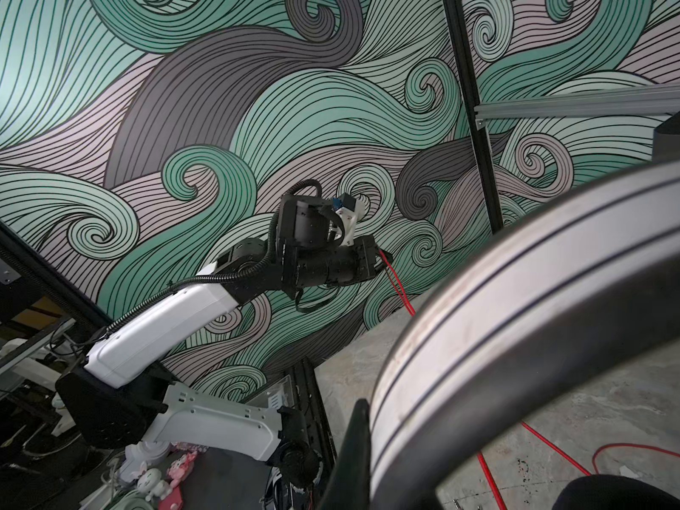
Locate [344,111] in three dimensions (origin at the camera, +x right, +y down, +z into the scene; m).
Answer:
(0.017, -0.326, 0.692)

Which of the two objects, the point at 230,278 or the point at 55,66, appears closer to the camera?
the point at 230,278

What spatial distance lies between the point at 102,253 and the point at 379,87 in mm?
702

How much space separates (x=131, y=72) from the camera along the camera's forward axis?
0.583m

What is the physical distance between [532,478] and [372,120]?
2.445 feet

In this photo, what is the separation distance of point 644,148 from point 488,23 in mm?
408

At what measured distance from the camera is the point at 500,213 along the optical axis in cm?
87.8

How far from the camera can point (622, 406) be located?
0.421 meters

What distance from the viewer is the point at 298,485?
558mm

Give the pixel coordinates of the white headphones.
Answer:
[554,309]

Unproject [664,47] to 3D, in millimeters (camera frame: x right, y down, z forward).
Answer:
(473, -285, 352)

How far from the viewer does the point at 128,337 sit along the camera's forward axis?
0.396m

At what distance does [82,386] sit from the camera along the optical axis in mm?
385

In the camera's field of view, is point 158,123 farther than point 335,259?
Yes

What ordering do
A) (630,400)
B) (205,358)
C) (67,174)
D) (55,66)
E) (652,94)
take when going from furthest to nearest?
1. (205,358)
2. (67,174)
3. (55,66)
4. (630,400)
5. (652,94)

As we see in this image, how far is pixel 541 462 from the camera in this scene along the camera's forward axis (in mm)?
427

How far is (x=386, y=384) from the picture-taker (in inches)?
2.80

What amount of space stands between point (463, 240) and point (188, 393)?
811mm
